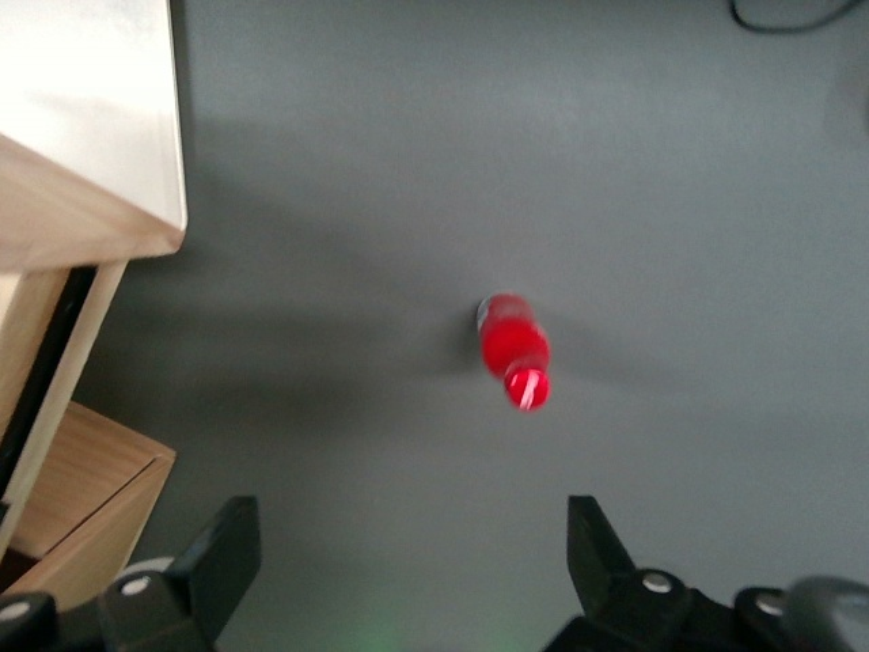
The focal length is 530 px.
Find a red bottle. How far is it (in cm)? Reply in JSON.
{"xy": [515, 351], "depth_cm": 36.9}
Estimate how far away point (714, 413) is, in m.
0.537
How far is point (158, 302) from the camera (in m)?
0.516
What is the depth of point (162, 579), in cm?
10.7
